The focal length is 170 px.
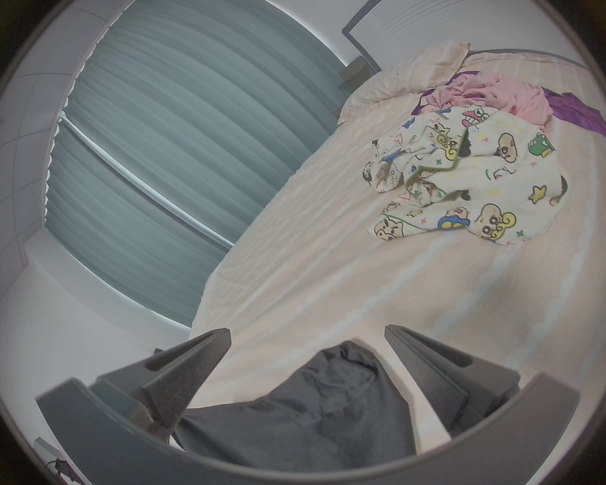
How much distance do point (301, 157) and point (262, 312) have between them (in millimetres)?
1225

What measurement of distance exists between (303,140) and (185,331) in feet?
8.773

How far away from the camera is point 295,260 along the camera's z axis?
0.414 meters

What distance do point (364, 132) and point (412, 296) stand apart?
610 millimetres

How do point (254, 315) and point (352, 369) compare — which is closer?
point (352, 369)

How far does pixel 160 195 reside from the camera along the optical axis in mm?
1132

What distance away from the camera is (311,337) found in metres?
0.245

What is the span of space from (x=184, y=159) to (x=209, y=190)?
0.323 metres

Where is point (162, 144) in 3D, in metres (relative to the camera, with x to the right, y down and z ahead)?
(-1.093, -0.766, 0.961)

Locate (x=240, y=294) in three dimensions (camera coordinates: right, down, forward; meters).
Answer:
(-0.222, 0.182, 0.564)

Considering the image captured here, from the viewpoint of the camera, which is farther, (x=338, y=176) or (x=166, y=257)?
(x=166, y=257)

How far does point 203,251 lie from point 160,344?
142.8 cm

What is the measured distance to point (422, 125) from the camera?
0.233 m

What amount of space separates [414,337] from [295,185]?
810 mm

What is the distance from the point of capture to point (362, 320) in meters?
0.203

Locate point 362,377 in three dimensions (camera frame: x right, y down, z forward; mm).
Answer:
(66, 147, 147)

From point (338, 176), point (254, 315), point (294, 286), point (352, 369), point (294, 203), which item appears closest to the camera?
point (352, 369)

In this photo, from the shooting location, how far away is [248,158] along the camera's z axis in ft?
3.917

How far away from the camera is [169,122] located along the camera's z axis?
35.38 inches

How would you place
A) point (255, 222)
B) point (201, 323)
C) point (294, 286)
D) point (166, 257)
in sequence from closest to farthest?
point (294, 286) < point (201, 323) < point (255, 222) < point (166, 257)

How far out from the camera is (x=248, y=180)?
1.275 metres

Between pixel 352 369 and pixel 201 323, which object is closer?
pixel 352 369

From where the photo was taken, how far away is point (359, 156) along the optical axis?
0.468 m
